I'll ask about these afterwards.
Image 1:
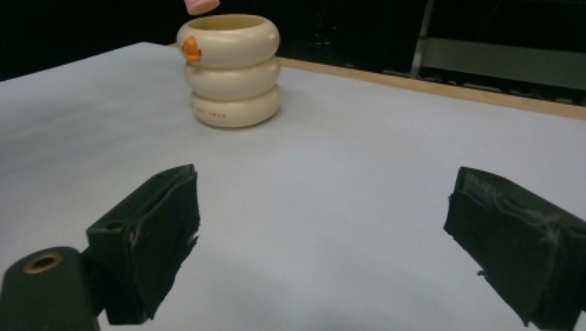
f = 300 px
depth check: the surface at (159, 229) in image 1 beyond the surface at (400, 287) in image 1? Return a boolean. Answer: false
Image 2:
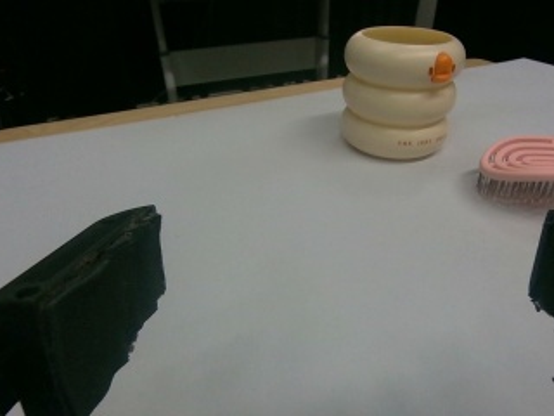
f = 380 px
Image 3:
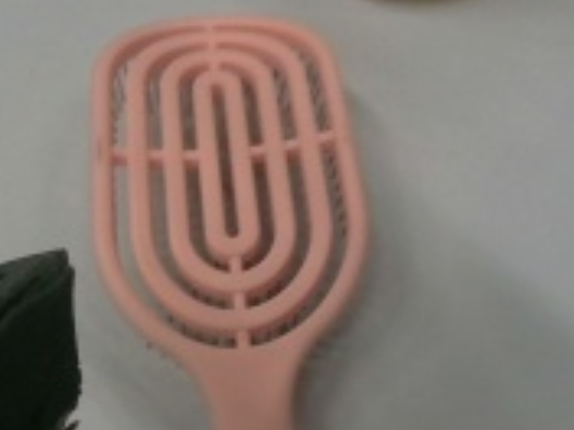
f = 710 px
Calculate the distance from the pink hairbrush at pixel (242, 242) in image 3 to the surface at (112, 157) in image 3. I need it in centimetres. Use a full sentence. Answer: Measured point to point, the pink hairbrush at pixel (242, 242) in image 3 and the surface at (112, 157) in image 3 are 4.6cm apart.
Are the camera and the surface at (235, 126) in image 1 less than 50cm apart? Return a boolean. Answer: true
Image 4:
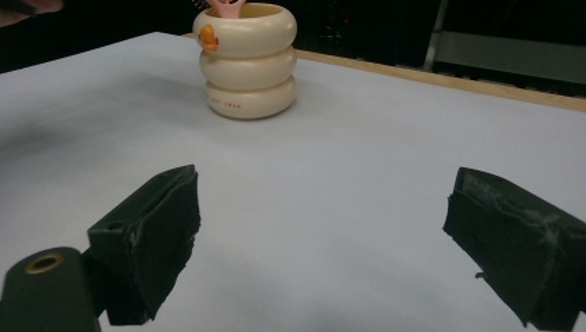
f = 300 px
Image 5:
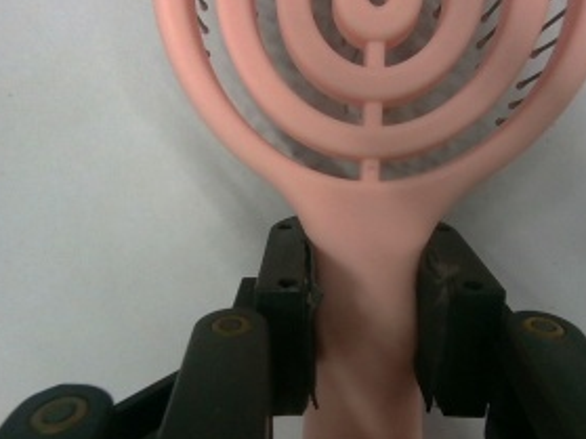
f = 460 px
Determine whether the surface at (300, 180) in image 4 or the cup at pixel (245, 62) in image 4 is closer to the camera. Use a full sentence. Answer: Between the surface at (300, 180) in image 4 and the cup at pixel (245, 62) in image 4, the one that comes first in depth is the surface at (300, 180) in image 4.
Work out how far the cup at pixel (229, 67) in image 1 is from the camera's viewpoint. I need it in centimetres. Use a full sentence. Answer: The distance from the camera to the cup at pixel (229, 67) in image 1 comes out to 28.2cm.
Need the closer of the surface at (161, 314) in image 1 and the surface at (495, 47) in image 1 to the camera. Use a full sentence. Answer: Comparing the surface at (161, 314) in image 1 and the surface at (495, 47) in image 1, the smaller distance from the camera belongs to the surface at (161, 314) in image 1.
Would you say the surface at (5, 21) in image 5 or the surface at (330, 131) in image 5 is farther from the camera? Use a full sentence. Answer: Between the surface at (5, 21) in image 5 and the surface at (330, 131) in image 5, the one lying at greater depth is the surface at (5, 21) in image 5.
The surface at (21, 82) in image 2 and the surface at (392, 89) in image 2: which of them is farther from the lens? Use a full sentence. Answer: Ranking the surface at (21, 82) in image 2 and the surface at (392, 89) in image 2 by depth, the farther comes out as the surface at (21, 82) in image 2.
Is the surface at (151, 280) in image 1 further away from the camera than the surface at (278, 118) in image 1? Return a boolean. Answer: false
